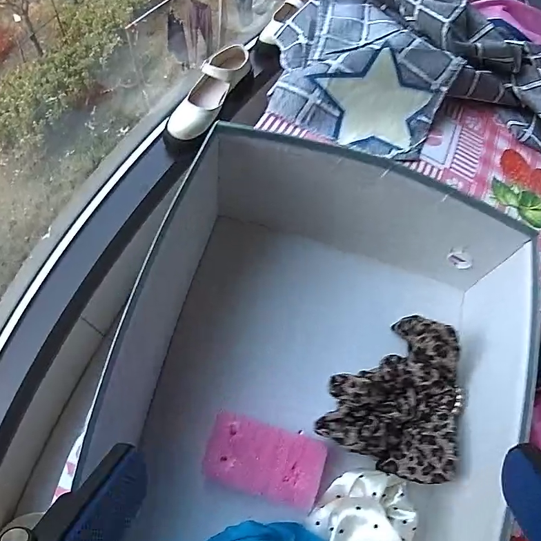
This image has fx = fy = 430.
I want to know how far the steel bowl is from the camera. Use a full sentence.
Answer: I can't find the steel bowl in this picture.
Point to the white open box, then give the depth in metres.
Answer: (370,188), 0.244 m
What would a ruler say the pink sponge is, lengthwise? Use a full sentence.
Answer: Along its longest axis, the pink sponge measures 0.072 m.
